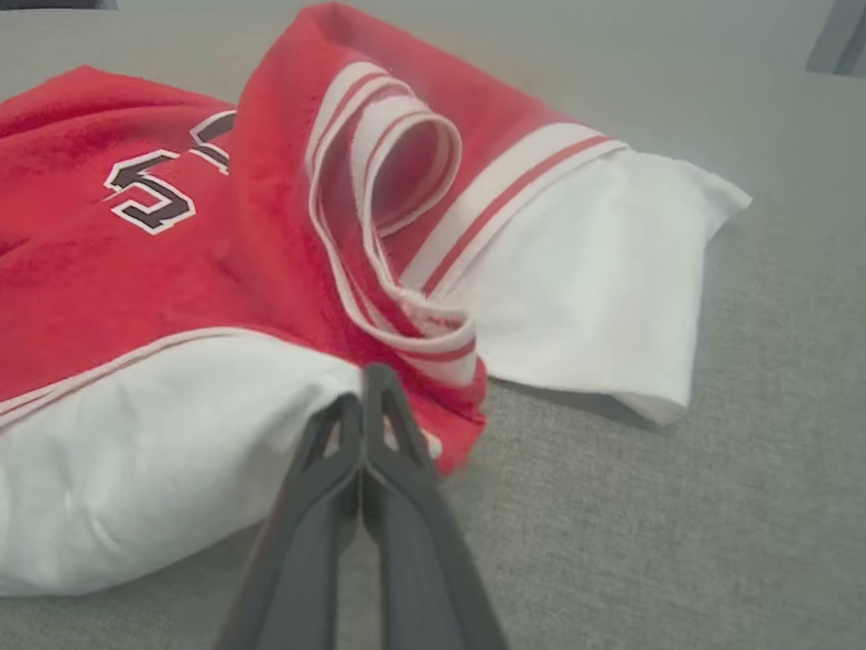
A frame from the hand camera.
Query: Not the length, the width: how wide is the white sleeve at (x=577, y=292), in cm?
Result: roughly 7.0 centimeters
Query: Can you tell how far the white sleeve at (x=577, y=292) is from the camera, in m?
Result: roughly 0.181 meters
